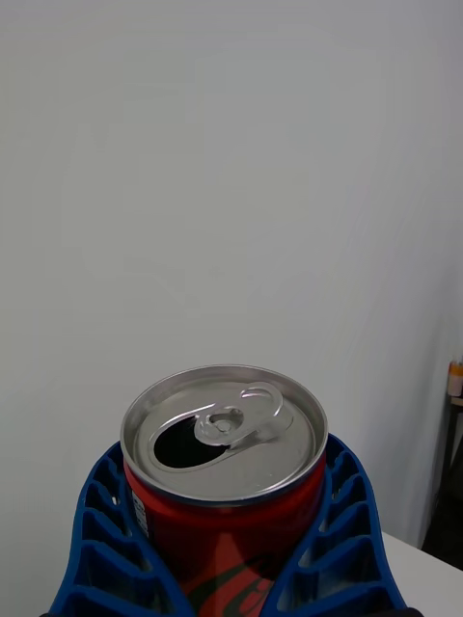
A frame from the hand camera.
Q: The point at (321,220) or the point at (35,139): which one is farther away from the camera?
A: The point at (321,220) is further.
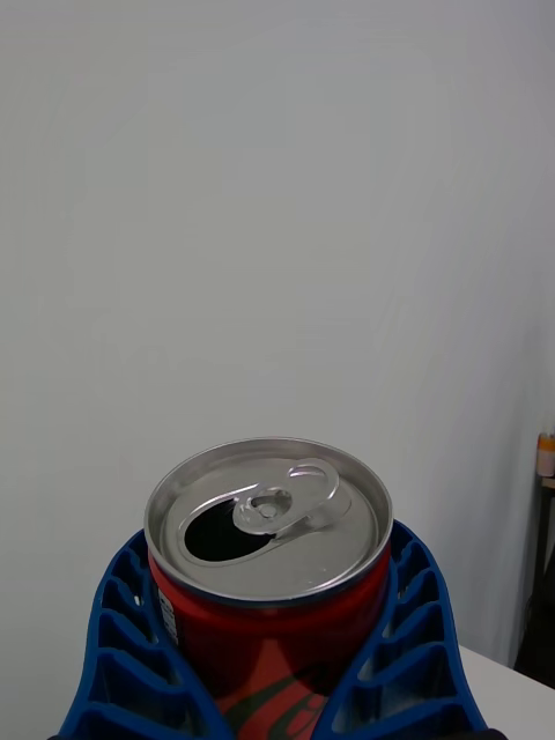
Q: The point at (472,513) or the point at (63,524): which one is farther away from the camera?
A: The point at (472,513) is further.
